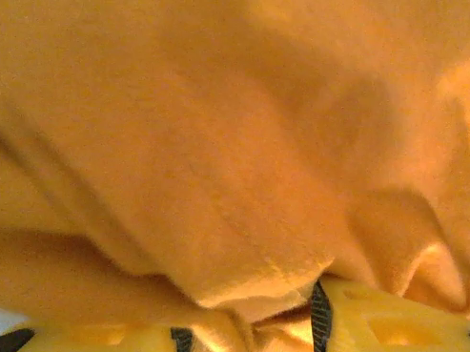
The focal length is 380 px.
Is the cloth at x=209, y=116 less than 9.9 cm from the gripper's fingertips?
Yep.
